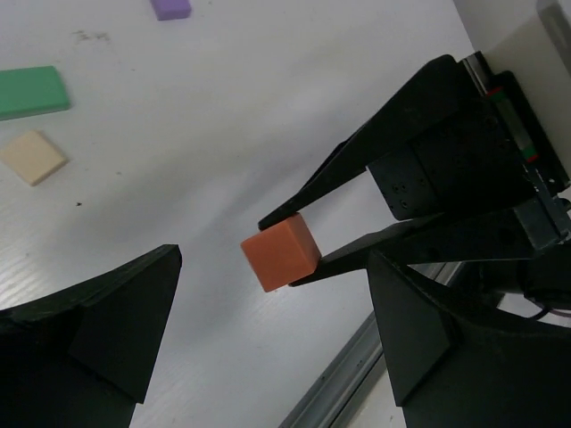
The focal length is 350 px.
Query: Considering only the purple cube seen at [165, 12] and the orange block seen at [282, 254], is the orange block seen at [282, 254] in the foreground or the background?
Result: the foreground
Query: If the pale wood block seen at [30, 155] tows the purple cube seen at [165, 12] behind it, which way is the pair heading in the image, right or left?
Result: left
Query: Which would a lidar pulse from the camera bounce back from sooner: the purple cube seen at [165, 12] or the orange block seen at [282, 254]?
Result: the orange block
Query: If a tracker's offset is estimated x minus true x (rightward positive), and it put the estimate on the purple cube seen at [165, 12] when the truth was the pale wood block seen at [30, 155], is the offset positive or negative?
Result: positive
